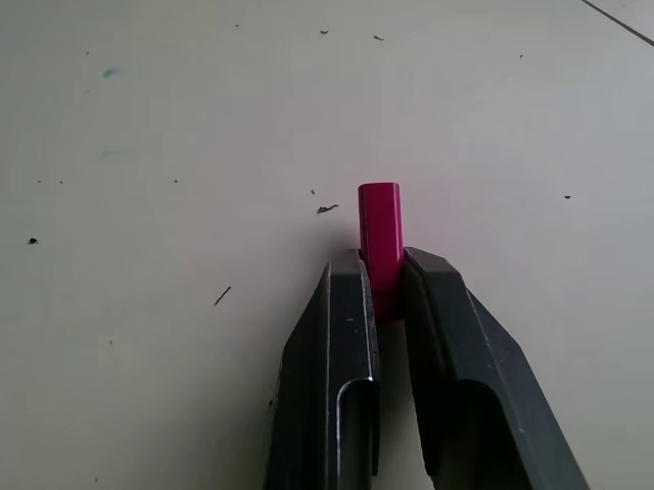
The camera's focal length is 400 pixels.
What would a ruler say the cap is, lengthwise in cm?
3.3cm

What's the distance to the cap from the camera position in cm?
9.6cm

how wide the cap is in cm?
1.0cm

